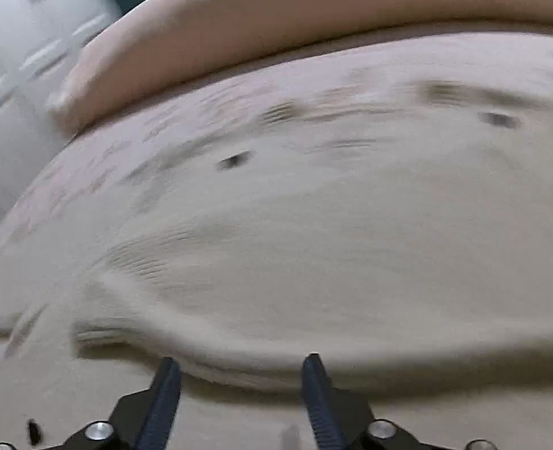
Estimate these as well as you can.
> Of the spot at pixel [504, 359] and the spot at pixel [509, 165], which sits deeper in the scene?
the spot at pixel [509, 165]
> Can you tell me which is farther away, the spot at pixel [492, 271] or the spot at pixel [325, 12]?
the spot at pixel [325, 12]
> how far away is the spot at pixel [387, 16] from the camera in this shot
18.8 inches
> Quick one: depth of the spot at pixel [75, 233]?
14.0 inches
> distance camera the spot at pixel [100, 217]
14.1 inches
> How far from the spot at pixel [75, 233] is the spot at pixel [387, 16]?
21.7 inches
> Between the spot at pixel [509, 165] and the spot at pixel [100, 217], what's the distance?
15.3 inches
